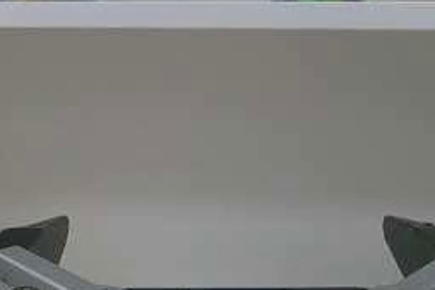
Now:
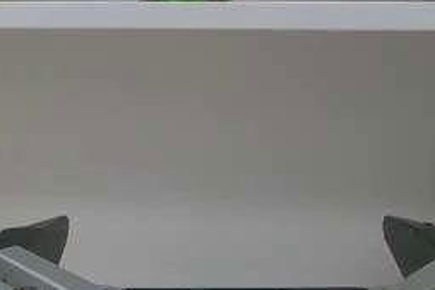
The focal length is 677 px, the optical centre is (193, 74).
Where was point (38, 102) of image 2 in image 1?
[140, 103]
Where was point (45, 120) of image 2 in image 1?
[147, 122]
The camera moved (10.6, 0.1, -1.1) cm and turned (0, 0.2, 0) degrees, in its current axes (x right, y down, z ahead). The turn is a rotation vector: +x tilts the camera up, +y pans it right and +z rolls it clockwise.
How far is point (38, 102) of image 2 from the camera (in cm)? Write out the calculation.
In image 1: (140, 103)
Lens distortion: small
Without the rotation = (140, 103) rotated by (0, -0.2, 0) degrees = (138, 103)
Disparity in x = 138 - 38 = 100 px
Pixels from centre = 138 - 193 = -55 px
Depth = (focal length · move right - pixels from centre · move ahead) / disparity = (677 · 10.6 - (-55) · (-1.1)) / 100 = (7176.2 - 60.5) / 100 = 7115.7 / 100 = 71.2 cm
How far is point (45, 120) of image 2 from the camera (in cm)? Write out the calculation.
In image 1: (147, 122)
Lens distortion: small
Without the rotation = (147, 122) rotated by (0, -0.2, 0) degrees = (145, 122)
Disparity in x = 145 - 45 = 100 px
Pixels from centre = 145 - 193 = -48 px
Depth = (focal length · move right - pixels from centre · move ahead) / disparity = (677 · 10.6 - (-48) · (-1.1)) / 100 = (7176.2 - 52.8) / 100 = 7123.4 / 100 = 71.2 cm
